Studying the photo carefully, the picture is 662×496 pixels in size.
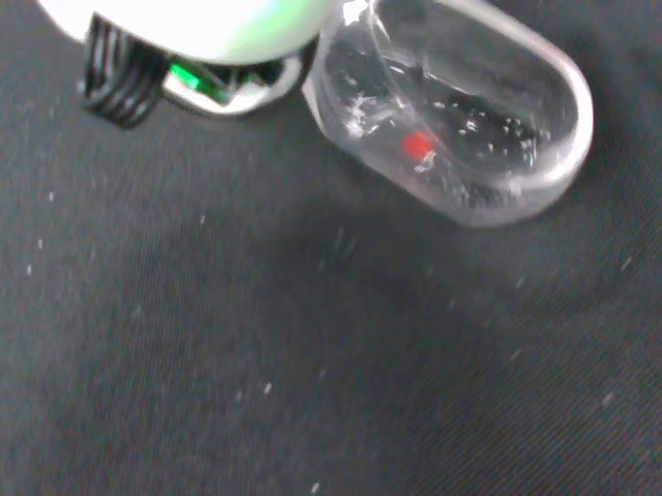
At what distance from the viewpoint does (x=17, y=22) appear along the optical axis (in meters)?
0.197

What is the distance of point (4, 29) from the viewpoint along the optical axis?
0.641 feet

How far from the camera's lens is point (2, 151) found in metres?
0.164
